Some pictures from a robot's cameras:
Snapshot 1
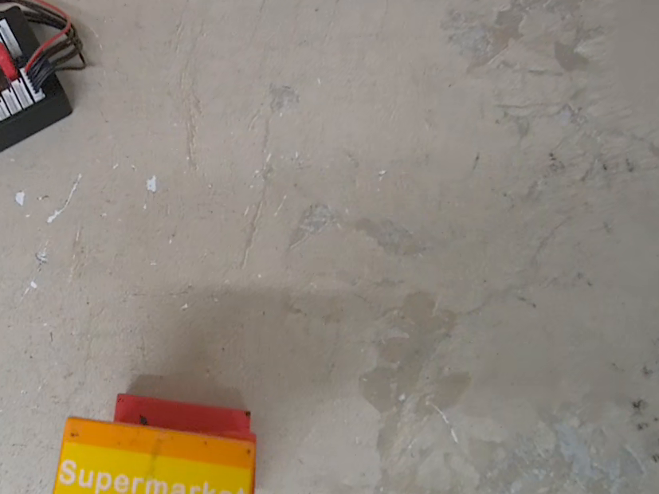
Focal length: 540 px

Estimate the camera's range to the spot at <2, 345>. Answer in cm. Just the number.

23.0

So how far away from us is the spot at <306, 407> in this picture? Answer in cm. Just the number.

24.9

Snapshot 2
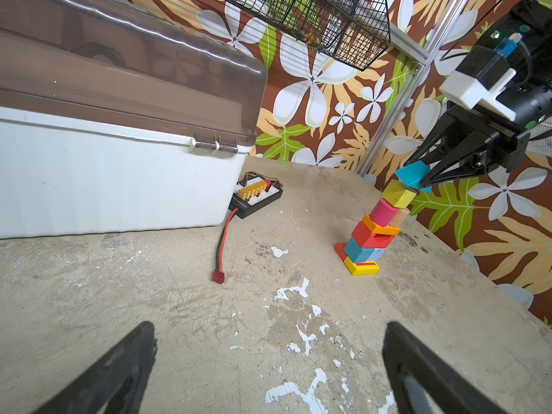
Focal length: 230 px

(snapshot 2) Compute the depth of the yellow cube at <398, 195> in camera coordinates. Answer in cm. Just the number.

34.0

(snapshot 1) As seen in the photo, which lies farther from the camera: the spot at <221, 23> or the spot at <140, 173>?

spot at <221, 23>

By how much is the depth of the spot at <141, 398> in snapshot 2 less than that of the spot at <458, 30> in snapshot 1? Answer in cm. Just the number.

25.6

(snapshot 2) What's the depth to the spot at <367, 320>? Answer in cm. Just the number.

32.8

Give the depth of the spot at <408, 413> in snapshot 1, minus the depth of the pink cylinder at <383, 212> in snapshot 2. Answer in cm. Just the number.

-9.7

